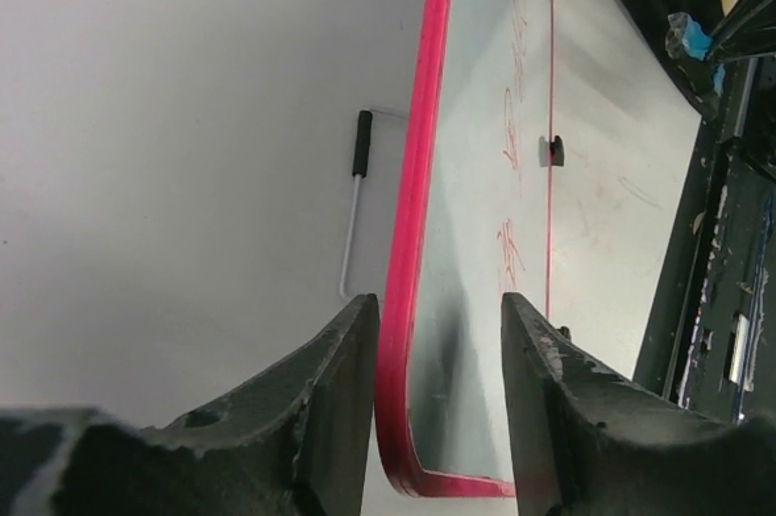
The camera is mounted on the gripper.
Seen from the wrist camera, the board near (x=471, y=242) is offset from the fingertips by 0.01 m right.
